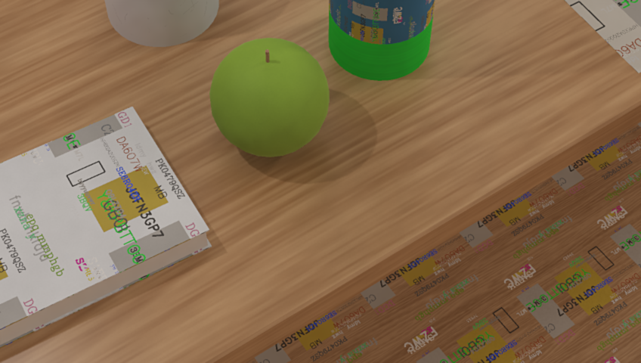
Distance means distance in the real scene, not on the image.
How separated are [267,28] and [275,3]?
2.6 cm

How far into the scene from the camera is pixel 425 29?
32.19 inches

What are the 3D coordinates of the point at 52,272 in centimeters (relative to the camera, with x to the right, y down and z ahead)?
(-16.9, 5.7, 72.3)

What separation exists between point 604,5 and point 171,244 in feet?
1.277

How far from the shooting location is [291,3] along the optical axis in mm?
885

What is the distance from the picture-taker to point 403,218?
0.772 meters

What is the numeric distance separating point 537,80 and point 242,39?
0.724 ft

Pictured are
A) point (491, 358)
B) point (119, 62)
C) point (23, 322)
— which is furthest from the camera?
point (491, 358)

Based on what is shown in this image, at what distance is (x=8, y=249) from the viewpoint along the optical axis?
73.2 cm

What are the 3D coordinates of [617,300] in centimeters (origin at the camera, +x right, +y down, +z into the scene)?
(37.5, 15.0, 144.8)

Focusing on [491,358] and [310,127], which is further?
[491,358]

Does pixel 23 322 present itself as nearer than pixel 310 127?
Yes

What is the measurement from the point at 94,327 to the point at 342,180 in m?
0.194

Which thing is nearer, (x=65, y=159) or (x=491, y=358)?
(x=65, y=159)

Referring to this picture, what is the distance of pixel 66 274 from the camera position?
72.2cm

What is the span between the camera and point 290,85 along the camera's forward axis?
747mm

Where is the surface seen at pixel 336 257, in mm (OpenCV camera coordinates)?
(11, 50, 755)

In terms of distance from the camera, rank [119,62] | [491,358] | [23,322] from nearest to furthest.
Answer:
1. [23,322]
2. [119,62]
3. [491,358]

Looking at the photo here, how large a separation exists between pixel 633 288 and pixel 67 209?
91.1cm

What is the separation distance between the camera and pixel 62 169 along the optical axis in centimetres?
76.8

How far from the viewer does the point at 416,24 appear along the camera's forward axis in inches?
31.60

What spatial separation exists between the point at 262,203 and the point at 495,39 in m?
0.226

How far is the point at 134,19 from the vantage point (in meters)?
0.838
